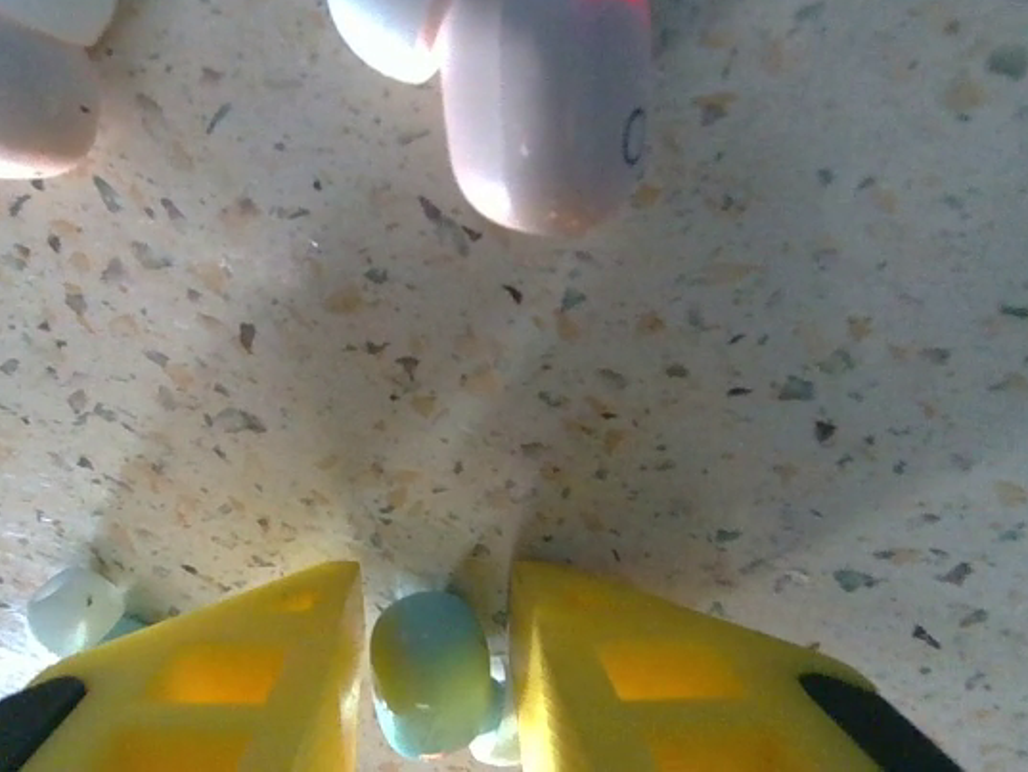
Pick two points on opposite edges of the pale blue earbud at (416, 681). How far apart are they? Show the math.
True span ≈ 1.4 cm
Edge pixels: (373, 686), (492, 674)
Span in pixels = sqrt((492 - 373)^2 + (686 - 674)^2) = 120 px
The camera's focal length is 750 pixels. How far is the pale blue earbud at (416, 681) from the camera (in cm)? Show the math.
Distance from the camera = focal length * true span / span in pixels = 750 * 1.4 / 120 = 8.8 cm
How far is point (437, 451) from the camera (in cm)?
8.4
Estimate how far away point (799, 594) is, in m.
0.084
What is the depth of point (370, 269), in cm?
7.4
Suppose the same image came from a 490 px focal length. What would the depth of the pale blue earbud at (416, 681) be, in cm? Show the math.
Distance from the camera = focal length * true span / span in pixels = 490 * 1.4 / 120 = 5.7 cm
